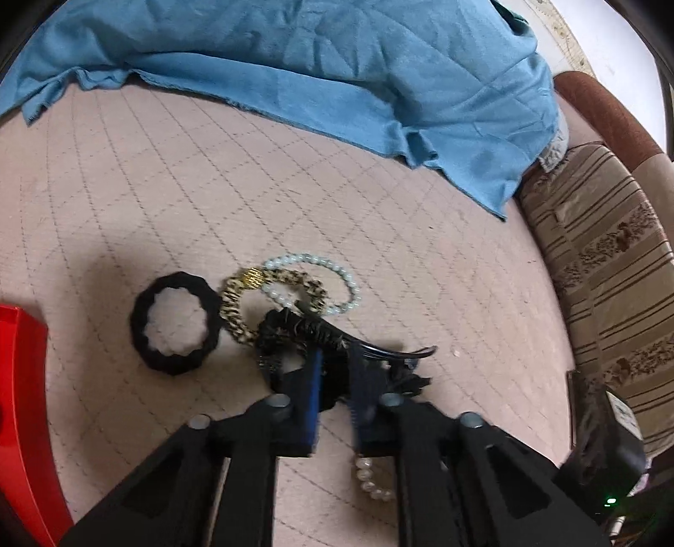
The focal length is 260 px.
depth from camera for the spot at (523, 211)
53.3 centimeters
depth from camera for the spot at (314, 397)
8.1 centimeters
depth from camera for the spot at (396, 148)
30.3 centimeters
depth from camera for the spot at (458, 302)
24.1 centimeters
